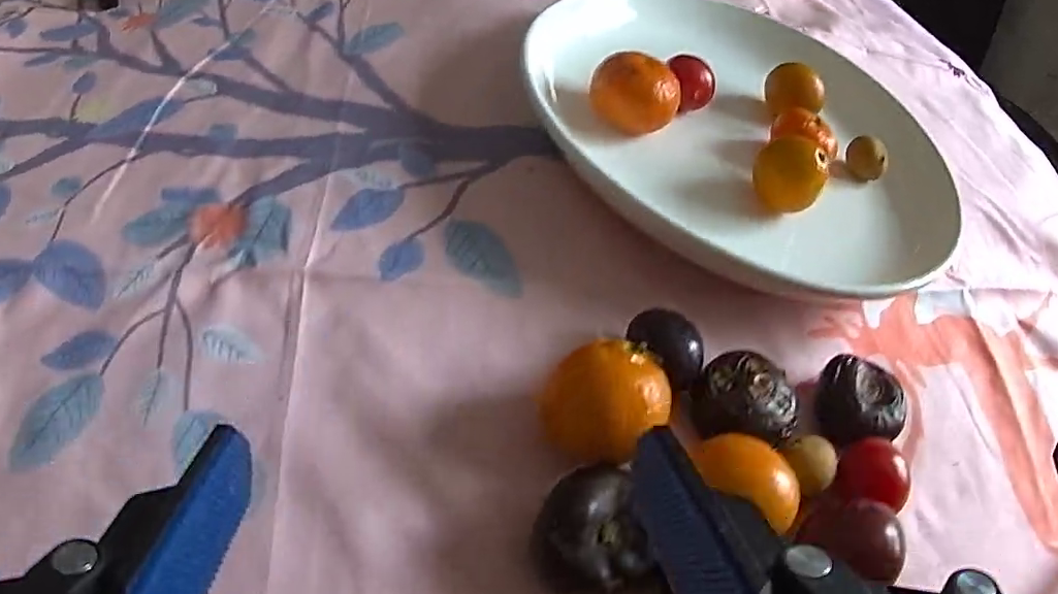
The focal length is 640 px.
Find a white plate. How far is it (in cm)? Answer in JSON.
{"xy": [871, 241], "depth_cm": 26.6}
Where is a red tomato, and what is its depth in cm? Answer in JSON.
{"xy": [871, 465], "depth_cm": 16.9}
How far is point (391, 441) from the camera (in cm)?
19.7
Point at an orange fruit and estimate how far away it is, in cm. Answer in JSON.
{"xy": [607, 391], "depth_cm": 17.6}
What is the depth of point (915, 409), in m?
0.209
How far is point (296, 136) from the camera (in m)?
0.297
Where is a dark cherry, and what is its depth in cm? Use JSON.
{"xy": [665, 334], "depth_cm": 20.6}
